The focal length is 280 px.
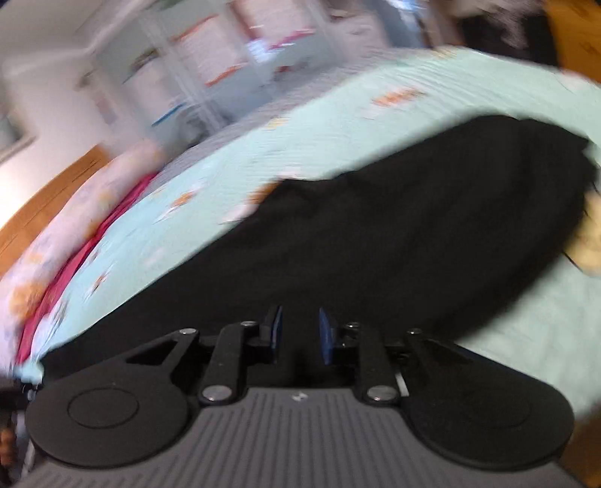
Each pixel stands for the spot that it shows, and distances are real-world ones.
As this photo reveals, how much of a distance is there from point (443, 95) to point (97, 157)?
2.229 m

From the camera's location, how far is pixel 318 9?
5.588ft

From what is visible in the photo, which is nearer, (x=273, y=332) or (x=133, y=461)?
(x=133, y=461)

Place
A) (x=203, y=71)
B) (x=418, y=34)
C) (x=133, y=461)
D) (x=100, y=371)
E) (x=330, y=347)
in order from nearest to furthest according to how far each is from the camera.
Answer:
(x=133, y=461) → (x=100, y=371) → (x=330, y=347) → (x=418, y=34) → (x=203, y=71)

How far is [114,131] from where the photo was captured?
193.5cm

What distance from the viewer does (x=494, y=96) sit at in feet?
0.975

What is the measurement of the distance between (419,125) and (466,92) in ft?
0.415

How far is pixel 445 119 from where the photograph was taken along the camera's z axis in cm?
32.5

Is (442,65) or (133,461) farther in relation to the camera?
(442,65)

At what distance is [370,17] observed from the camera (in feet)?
5.566

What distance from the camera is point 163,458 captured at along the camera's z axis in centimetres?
3.6

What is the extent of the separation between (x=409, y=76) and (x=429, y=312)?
661mm

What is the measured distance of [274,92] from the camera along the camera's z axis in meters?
2.250

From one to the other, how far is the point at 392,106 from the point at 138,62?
2838mm

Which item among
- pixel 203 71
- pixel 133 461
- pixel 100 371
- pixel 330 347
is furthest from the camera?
pixel 203 71

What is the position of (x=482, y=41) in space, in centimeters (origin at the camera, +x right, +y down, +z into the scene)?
(103.1, -118.1, 103.2)

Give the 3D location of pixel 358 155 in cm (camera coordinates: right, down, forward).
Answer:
(7.9, -12.8, 37.6)

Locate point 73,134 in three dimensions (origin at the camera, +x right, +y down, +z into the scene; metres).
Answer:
(-1.803, -0.890, 1.529)

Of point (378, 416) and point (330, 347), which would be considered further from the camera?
point (330, 347)

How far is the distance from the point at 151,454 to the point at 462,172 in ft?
0.827

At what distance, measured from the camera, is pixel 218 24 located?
5.972 feet

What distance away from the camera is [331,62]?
2014 mm

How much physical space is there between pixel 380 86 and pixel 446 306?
65.5 centimetres
